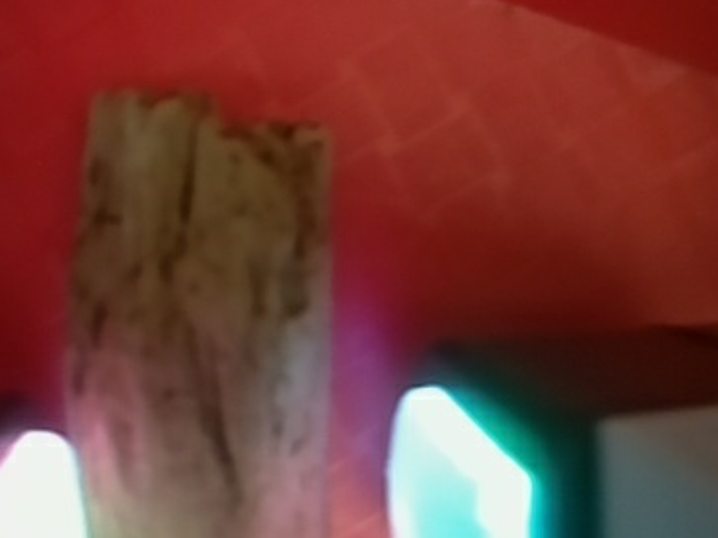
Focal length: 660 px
(1) Estimate the real-world distance between pixel (x=378, y=149) and the wood chip @ (x=202, y=392).
Solution: 29 millimetres.
(2) What's the distance to the wood chip @ (x=202, y=392) from the camera position?
Solution: 48 millimetres.
(3) From pixel (x=713, y=131), how far is pixel (x=635, y=117)?
Solution: 9 millimetres.
